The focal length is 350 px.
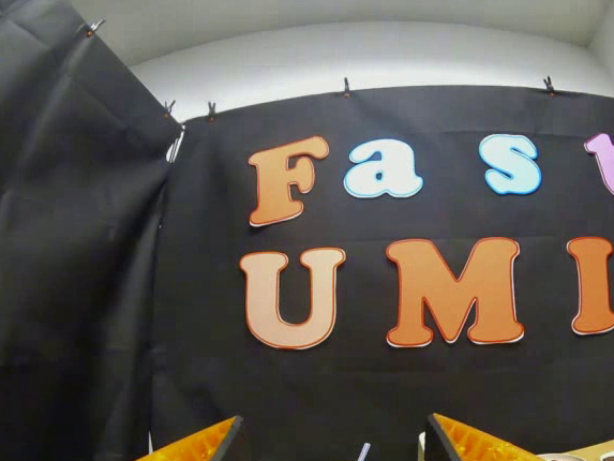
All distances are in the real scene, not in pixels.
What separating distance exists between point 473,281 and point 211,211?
80.2 cm

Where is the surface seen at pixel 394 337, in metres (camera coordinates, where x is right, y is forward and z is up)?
(0.202, 0.758, -0.280)

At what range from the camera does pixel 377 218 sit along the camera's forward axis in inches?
35.91

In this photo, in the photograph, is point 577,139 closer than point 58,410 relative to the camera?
No

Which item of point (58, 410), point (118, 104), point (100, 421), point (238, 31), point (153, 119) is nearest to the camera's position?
point (58, 410)

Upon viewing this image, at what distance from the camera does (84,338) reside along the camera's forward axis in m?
0.746

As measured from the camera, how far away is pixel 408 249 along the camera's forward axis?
83.8cm

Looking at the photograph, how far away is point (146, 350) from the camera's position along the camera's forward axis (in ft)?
3.035

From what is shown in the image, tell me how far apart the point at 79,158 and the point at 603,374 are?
1.569 metres

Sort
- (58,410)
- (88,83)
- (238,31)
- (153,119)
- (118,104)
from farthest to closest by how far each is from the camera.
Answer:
(238,31)
(153,119)
(118,104)
(88,83)
(58,410)

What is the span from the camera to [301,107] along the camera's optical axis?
1.220 m

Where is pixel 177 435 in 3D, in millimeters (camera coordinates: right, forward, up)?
(-407, 820, -672)

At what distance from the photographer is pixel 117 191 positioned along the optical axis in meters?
0.992

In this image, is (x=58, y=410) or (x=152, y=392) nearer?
(x=58, y=410)

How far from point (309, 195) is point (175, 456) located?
94.3 centimetres

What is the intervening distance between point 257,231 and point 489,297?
659mm

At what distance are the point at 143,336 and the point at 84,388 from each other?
27.3 centimetres

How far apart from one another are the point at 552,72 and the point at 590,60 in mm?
596

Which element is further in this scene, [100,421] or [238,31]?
[238,31]

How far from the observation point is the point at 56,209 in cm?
74.9

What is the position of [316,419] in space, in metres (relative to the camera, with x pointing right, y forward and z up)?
(0.014, 0.748, -0.530)

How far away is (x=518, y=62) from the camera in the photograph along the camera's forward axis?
1646mm

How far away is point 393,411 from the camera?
697 mm
